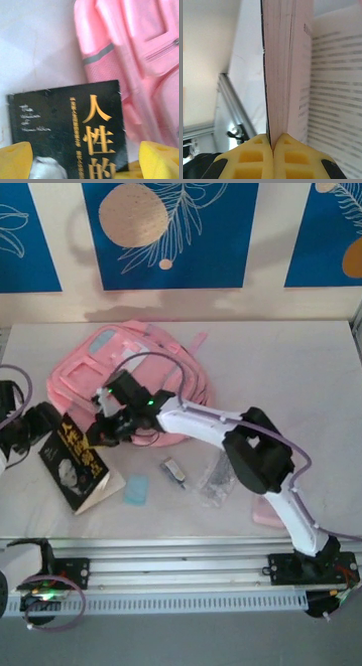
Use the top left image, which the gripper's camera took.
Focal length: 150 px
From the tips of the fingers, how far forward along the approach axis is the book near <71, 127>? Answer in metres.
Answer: 0.069 metres from the fingertips.
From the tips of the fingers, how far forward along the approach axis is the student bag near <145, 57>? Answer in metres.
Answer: 0.155 metres from the fingertips.
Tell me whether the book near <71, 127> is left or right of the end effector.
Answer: Left, that's it.
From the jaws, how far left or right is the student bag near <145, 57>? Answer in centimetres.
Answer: Maybe 8.9 centimetres right.
